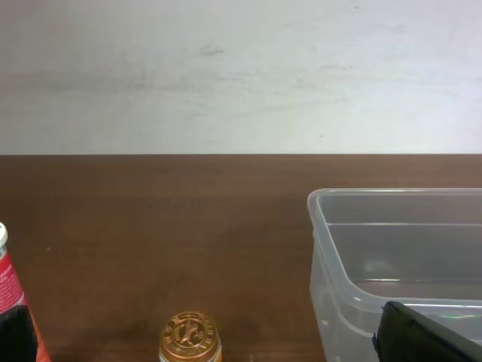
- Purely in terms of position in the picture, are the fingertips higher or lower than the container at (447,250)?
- lower
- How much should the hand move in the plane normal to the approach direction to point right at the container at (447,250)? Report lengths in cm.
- 21.2 cm right, 10.9 cm down
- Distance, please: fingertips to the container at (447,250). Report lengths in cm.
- approximately 30.6 cm
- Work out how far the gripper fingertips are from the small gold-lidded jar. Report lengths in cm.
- approximately 15.6 cm
